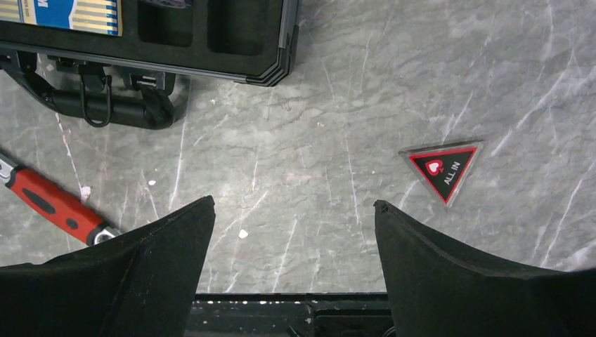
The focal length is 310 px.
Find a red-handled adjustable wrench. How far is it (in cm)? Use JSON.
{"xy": [60, 207], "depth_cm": 31.3}
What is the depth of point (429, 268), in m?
0.081
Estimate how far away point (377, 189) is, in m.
0.283
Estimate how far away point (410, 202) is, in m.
0.283
